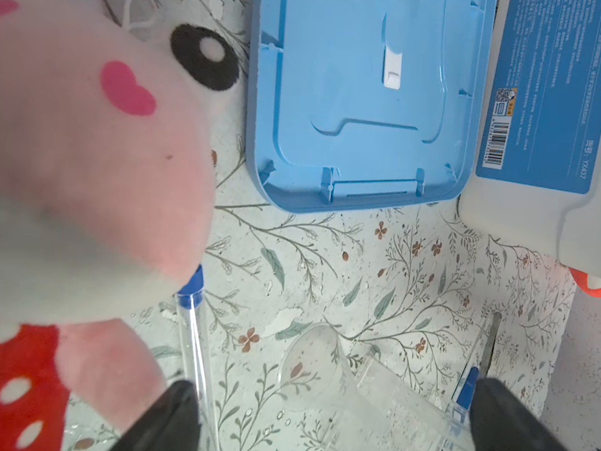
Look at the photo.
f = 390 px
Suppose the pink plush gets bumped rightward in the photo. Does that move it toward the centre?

yes

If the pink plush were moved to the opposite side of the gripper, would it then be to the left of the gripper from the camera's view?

no

